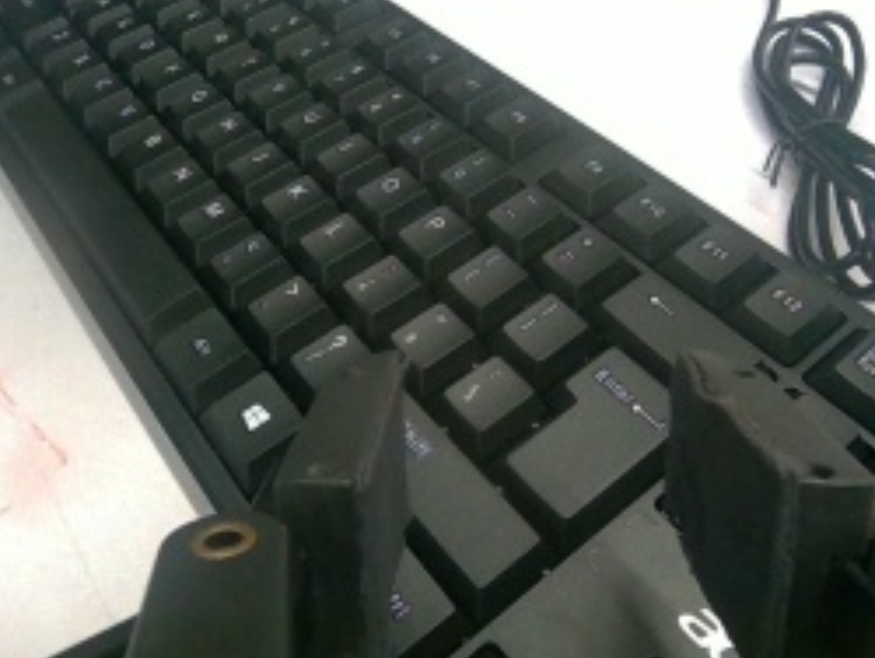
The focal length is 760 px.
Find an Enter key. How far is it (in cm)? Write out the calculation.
Pixel: (582, 467)
Opposite edges: (560, 416), (636, 493)
Apparent size = √((636 - 560)² + (493 - 416)²) = 108 px
Real size ≈ 2.0 cm
Depth = focal length × real size / apparent size = 760 × 2.0 / 108 = 14.1 cm
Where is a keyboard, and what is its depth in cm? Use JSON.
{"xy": [309, 194], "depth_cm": 18.7}
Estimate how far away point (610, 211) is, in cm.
17.9
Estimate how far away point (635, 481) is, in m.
0.137
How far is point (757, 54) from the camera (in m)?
0.235
